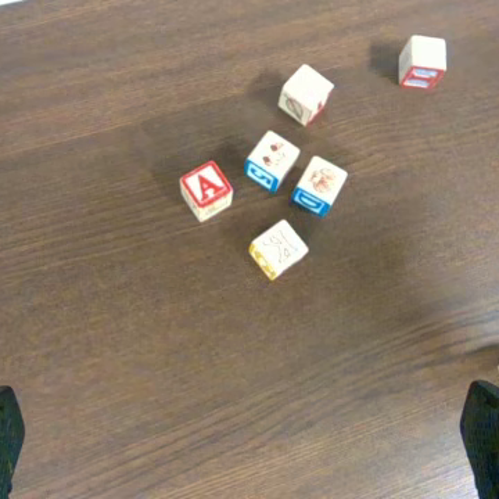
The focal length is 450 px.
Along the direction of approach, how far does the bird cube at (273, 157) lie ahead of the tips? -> 27.7 cm ahead.
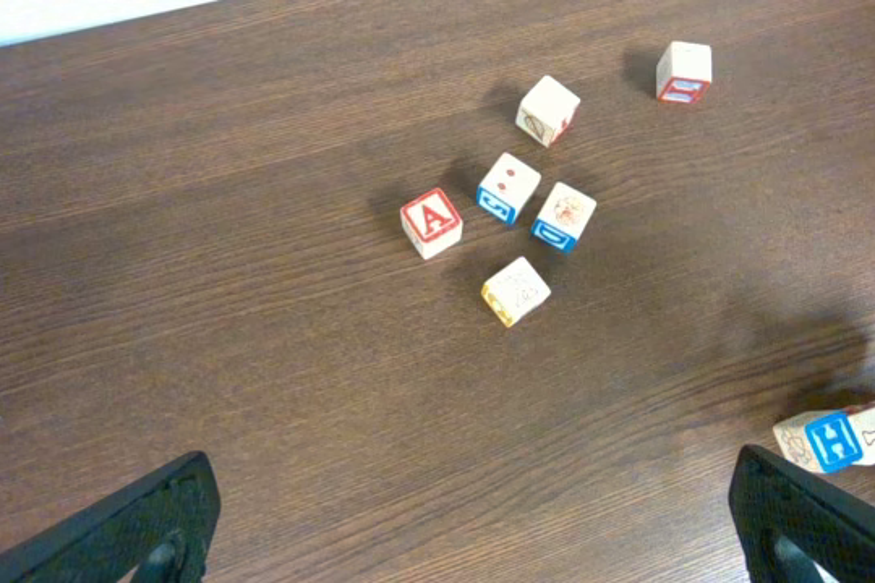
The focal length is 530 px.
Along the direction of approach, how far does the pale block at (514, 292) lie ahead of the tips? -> 22.7 cm ahead.
